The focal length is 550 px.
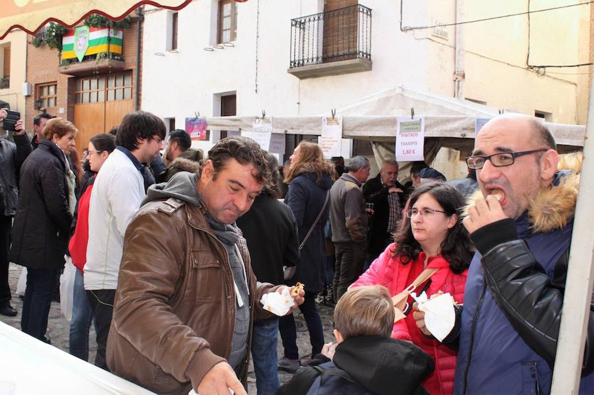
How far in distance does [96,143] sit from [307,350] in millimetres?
2675

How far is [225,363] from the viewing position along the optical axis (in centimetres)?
160

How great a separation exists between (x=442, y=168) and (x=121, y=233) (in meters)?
8.85

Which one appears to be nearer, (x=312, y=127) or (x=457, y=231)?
(x=457, y=231)

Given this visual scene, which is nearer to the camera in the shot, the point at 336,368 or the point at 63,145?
the point at 336,368

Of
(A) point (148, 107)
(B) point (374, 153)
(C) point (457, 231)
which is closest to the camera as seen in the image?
(C) point (457, 231)

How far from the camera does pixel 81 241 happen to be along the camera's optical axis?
3.61 metres

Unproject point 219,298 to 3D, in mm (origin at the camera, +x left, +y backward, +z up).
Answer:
(273, -1916, -356)

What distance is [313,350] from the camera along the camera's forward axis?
15.6 feet

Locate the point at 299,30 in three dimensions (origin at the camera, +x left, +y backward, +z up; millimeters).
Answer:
(-56, -12688, 3881)

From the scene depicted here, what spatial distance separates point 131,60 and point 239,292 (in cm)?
1544

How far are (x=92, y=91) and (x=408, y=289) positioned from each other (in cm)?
1653

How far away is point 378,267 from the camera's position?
285cm

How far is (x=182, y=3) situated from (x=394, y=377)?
6.47 feet

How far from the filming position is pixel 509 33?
503 inches

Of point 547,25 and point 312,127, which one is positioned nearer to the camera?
point 312,127

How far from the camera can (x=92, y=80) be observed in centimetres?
1706

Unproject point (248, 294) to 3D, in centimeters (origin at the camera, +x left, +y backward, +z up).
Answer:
(20, -223, -40)

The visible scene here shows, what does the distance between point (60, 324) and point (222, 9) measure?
35.9ft

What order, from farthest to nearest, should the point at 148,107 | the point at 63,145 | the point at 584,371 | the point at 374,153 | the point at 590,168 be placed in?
1. the point at 148,107
2. the point at 374,153
3. the point at 63,145
4. the point at 584,371
5. the point at 590,168

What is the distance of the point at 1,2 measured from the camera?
11.0 ft

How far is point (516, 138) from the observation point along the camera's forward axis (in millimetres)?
1788

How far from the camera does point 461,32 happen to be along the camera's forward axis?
37.7 feet
